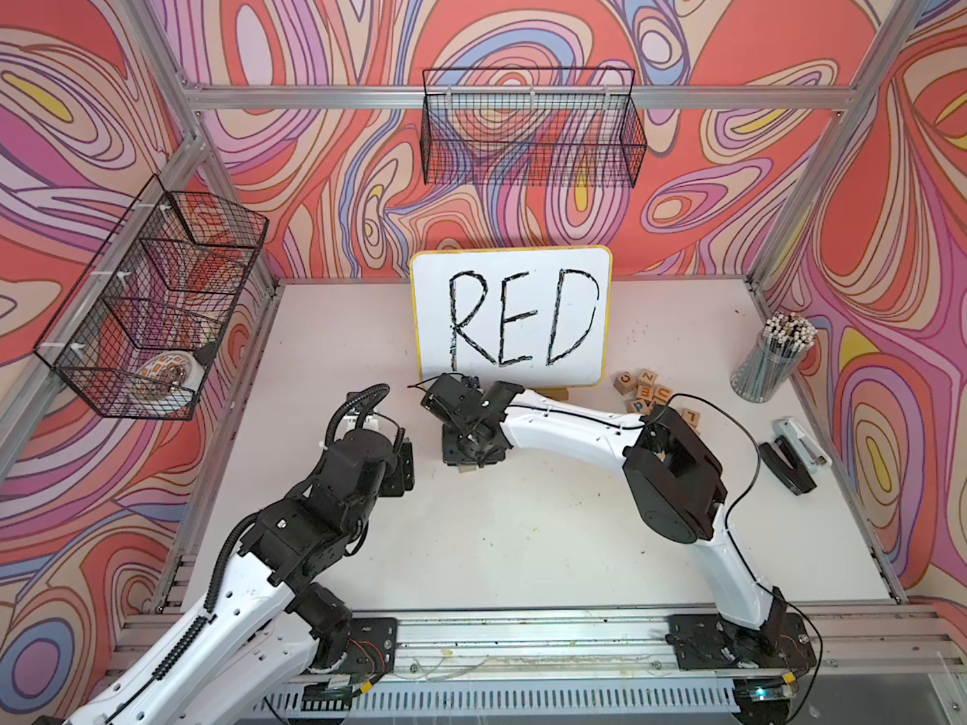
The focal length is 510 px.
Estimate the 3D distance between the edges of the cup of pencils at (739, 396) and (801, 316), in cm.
20.2
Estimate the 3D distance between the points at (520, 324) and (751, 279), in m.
0.676
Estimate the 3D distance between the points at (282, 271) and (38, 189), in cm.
60.9
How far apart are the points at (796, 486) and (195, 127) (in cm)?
124.0
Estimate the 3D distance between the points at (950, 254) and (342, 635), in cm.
99.4
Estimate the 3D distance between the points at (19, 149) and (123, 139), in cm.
20.4
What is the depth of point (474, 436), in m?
0.679
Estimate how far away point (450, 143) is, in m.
1.010
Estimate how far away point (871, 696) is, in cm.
71.8
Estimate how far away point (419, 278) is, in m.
0.876
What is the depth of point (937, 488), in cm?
76.4
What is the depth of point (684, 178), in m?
1.069
